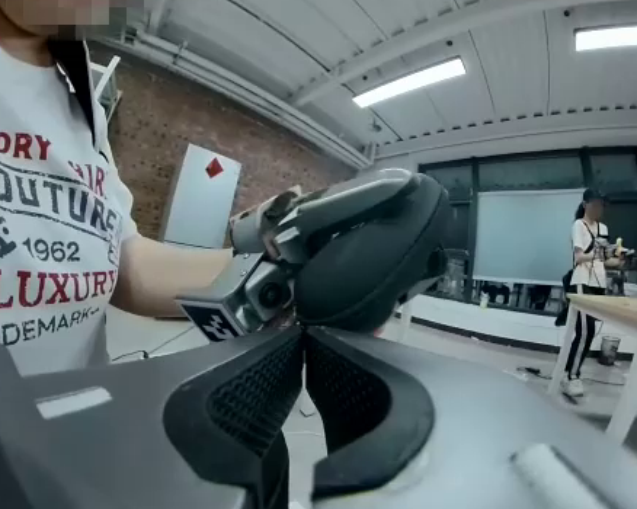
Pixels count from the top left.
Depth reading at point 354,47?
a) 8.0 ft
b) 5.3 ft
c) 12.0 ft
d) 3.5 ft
b) 5.3 ft

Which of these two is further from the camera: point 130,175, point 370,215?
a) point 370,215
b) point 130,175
b) point 130,175

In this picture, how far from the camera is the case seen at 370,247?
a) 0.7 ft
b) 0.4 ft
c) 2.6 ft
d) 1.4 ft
b) 0.4 ft

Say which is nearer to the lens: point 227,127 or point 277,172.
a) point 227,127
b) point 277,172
a) point 227,127

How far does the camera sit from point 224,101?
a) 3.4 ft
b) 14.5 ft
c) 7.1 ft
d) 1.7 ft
c) 7.1 ft

